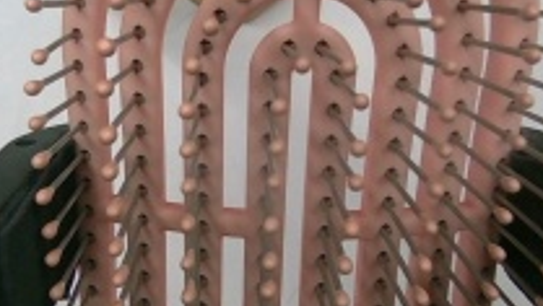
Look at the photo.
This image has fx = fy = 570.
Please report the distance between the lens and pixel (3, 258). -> 6.2 cm
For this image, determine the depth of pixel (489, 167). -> 8.1 cm
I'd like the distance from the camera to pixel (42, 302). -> 7.4 cm
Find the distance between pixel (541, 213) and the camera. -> 8.1 cm
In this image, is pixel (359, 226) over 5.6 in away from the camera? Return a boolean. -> false
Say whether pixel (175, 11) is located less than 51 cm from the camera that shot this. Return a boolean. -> true
